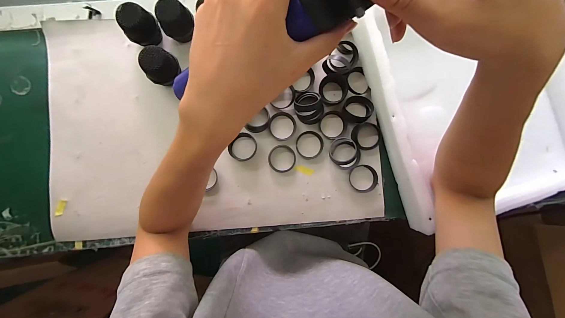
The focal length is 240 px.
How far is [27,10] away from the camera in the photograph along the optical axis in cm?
37.6

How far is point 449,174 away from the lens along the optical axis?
29.9cm

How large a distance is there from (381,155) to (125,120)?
41.1 centimetres

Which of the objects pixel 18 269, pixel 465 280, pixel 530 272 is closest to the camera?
pixel 465 280

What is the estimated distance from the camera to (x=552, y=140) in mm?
378

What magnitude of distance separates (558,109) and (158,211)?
23.36 inches

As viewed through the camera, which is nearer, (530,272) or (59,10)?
(59,10)

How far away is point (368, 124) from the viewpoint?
386 millimetres

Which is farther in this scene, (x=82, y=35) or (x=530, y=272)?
(x=530, y=272)

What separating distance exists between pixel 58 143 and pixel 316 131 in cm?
40.6

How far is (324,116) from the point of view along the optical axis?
1.271 ft

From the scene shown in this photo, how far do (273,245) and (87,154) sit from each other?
1.114 feet

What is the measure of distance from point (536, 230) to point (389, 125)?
0.533 m

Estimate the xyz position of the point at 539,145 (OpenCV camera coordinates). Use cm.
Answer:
(40.7, -2.2, 37.9)

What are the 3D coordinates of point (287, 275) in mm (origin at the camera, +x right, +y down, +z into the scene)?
(8, 201, 413)

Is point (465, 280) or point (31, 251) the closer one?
point (465, 280)

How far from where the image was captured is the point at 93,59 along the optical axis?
0.371m

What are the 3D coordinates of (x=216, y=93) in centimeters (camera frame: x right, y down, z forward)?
(-4.5, -4.4, 16.3)

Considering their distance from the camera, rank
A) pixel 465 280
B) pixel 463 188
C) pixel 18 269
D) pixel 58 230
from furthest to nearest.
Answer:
pixel 18 269 → pixel 58 230 → pixel 463 188 → pixel 465 280

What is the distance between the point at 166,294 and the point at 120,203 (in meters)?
0.204

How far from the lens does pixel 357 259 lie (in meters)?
0.502

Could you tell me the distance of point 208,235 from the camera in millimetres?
379

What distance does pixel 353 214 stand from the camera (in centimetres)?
38.6
